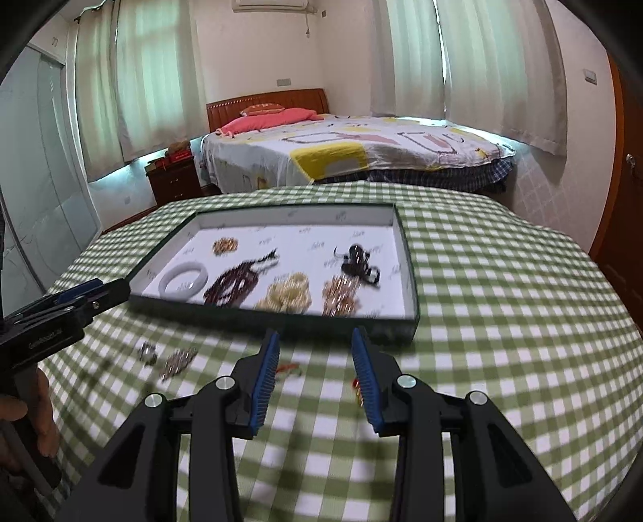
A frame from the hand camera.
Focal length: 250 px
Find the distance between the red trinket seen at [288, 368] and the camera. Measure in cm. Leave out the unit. 18.4
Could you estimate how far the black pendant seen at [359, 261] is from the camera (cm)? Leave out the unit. 26.5
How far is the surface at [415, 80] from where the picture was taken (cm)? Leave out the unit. 127.4
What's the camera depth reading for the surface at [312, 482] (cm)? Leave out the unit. 11.2
